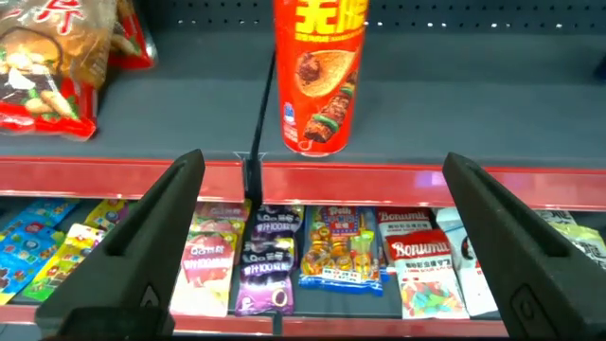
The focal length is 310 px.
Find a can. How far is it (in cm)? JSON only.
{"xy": [320, 25], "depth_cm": 19.8}
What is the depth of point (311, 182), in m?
0.277
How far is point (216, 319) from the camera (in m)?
0.567
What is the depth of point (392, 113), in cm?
32.6
